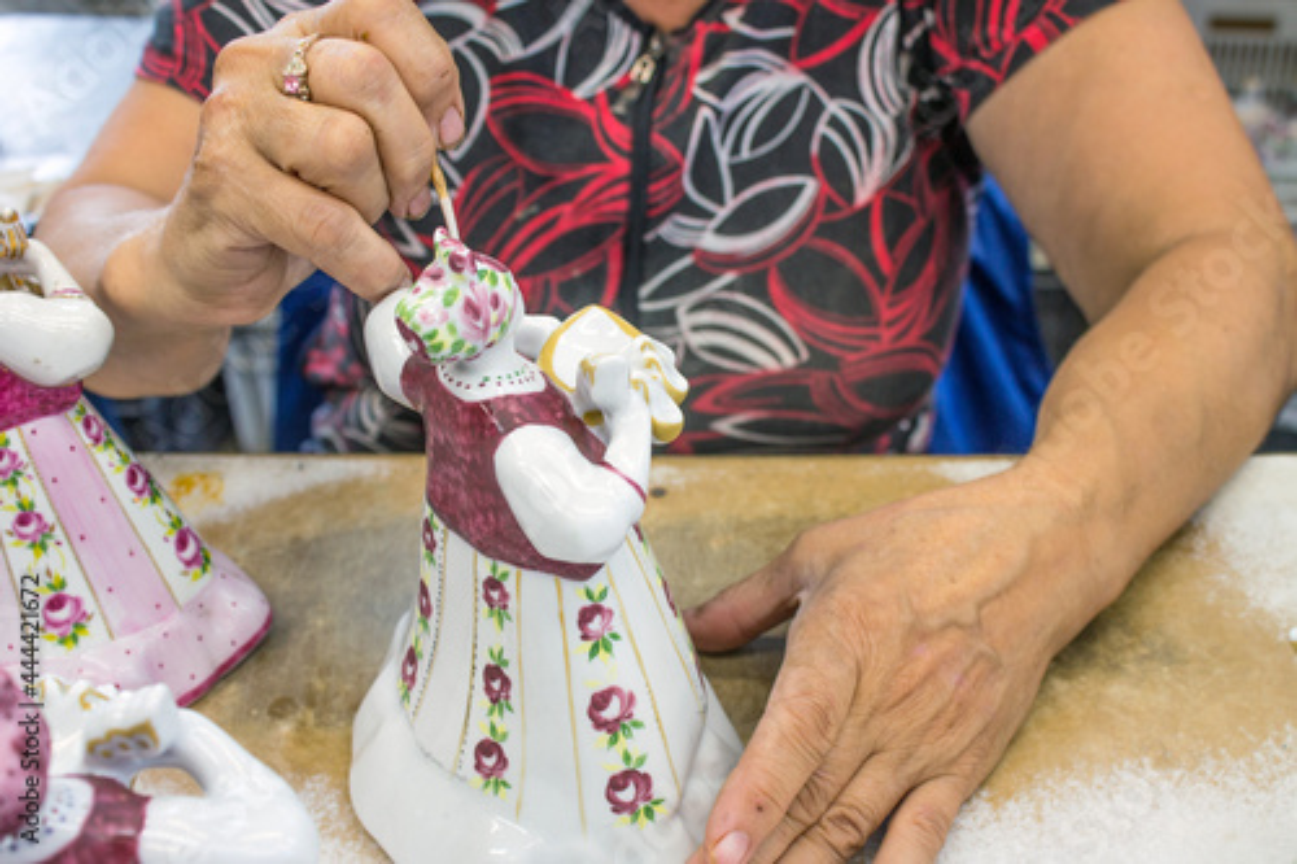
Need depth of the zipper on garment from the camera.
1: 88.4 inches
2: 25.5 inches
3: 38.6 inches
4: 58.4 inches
3

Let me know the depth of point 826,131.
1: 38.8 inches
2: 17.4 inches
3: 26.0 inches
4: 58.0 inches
1

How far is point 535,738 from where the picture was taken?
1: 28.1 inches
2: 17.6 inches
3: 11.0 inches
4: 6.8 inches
1

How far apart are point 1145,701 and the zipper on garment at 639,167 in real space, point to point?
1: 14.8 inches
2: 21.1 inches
1

